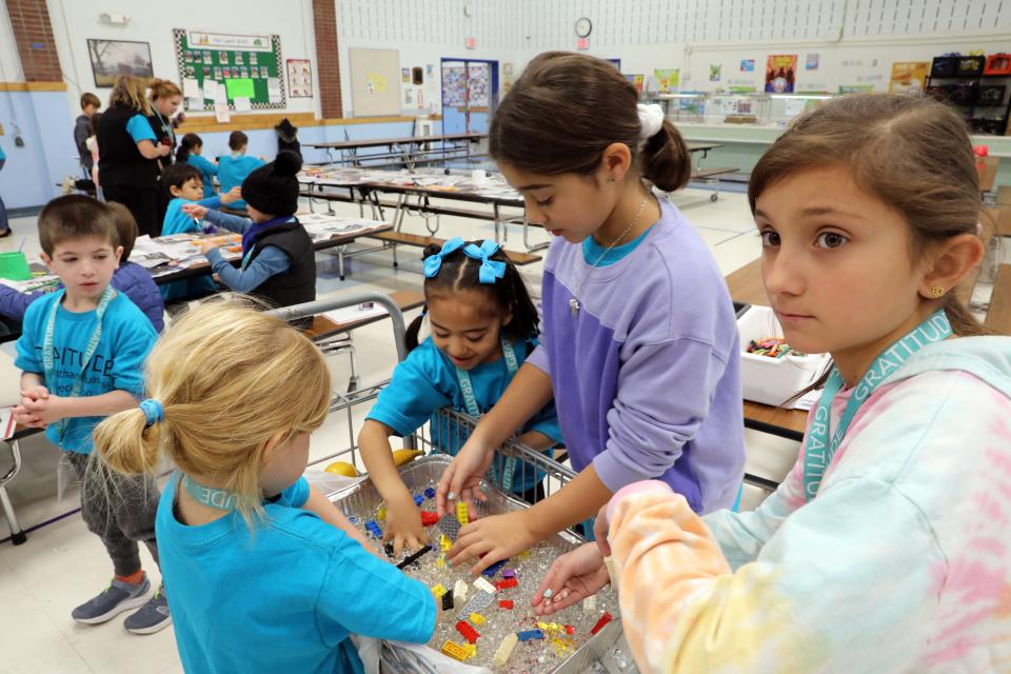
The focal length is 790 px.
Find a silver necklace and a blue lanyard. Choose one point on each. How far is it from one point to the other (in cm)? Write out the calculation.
Silver necklace: at (600, 258), depth: about 98.1 cm
Blue lanyard: at (860, 394), depth: about 66.2 cm
Offset across the image: about 23.2 cm
Depth offset = 98.1 - 66.2 = 31.9 cm
Total distance = sqrt(offset across the image^2 + depth offset^2) = sqrt(23.2^2 + 31.9^2) = 39.4 cm
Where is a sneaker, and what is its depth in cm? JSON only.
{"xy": [112, 601], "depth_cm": 156.2}
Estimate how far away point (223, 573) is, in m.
0.83
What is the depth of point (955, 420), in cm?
55.5
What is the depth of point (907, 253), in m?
0.63
